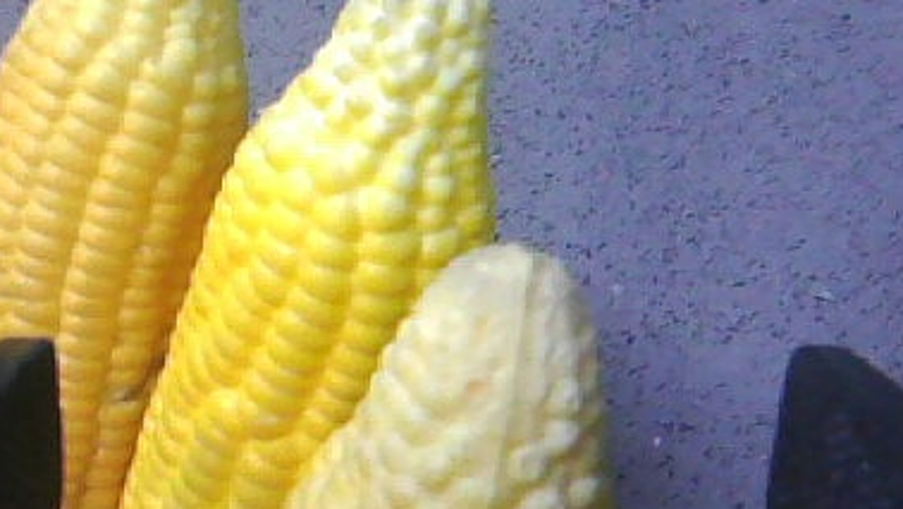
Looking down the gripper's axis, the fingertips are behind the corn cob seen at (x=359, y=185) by 0.03 m.
